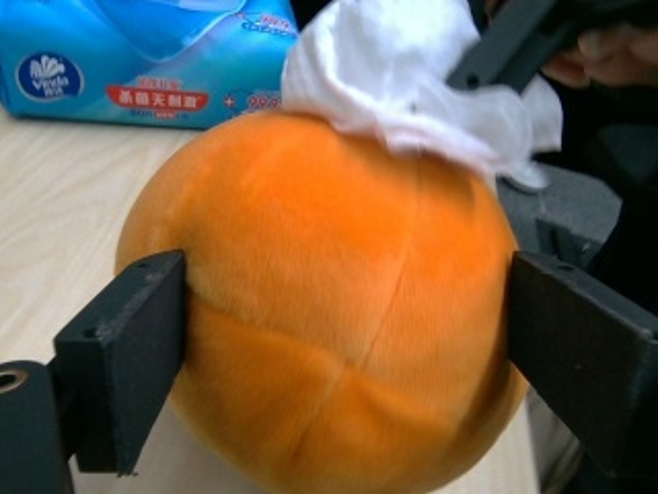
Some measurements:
Q: If I'm looking through this camera, how far away is point column 439, row 280? (in centimeters)
A: 9.6 centimetres
Q: Estimate how far from the lens point column 210, row 25 is. (in centimeters)
A: 26.6 centimetres
Q: Distance, point column 231, row 408 to point column 358, row 464? (in centimeters)
A: 2.5 centimetres
